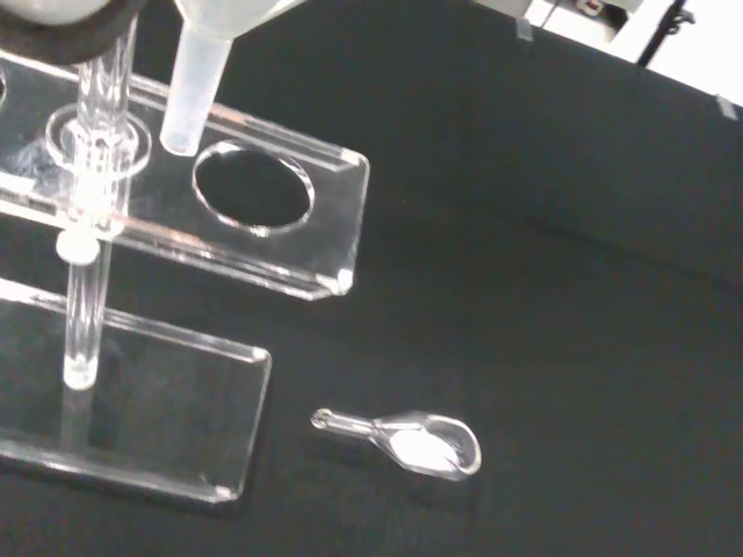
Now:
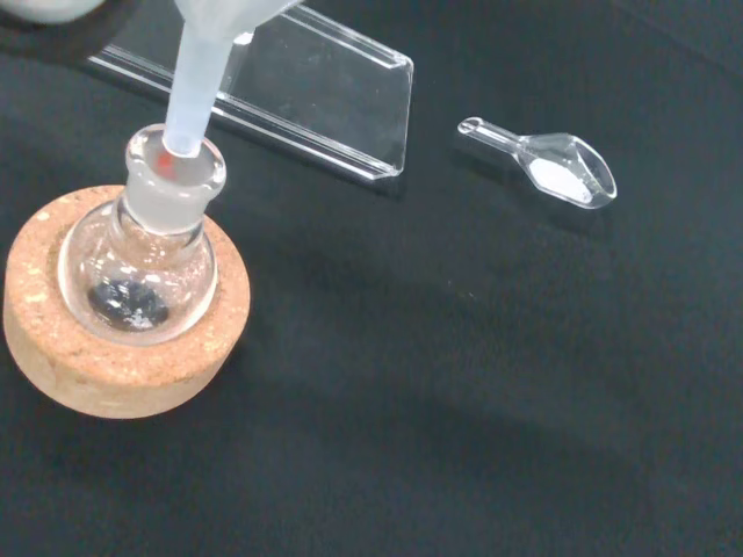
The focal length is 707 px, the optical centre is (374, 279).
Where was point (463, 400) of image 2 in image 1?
out of view
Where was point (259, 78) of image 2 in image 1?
[100, 418]
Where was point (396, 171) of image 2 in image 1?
[235, 494]
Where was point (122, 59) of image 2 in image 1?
out of view
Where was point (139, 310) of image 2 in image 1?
out of view
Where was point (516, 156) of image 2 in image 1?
[372, 439]
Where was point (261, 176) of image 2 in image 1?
[88, 538]
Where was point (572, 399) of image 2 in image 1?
out of view
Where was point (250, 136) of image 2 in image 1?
[82, 491]
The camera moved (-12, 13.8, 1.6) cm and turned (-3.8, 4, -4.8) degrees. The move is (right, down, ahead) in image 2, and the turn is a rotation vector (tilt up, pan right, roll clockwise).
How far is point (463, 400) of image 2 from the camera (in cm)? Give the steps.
In image 1: out of view, so can't triangulate
Depth by eye ≈ 31.6 cm
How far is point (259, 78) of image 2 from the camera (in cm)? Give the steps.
In image 1: (100, 418)
Lens distortion: small
Without the rotation = (100, 418) rotated by (3.8, -4, 4.8) degrees = (36, 348)
Shift in y = 348 - 78 = 270 px
Pixels from centre = 348 - 279 = 69 px
Depth = (focal length · move down - pixels from centre · move ahead) / shift = (707 · 13.8 - 69 · 1.6) / 270 = (9756.6 - 110.4) / 270 = 9646.2 / 270 = 35.7 cm
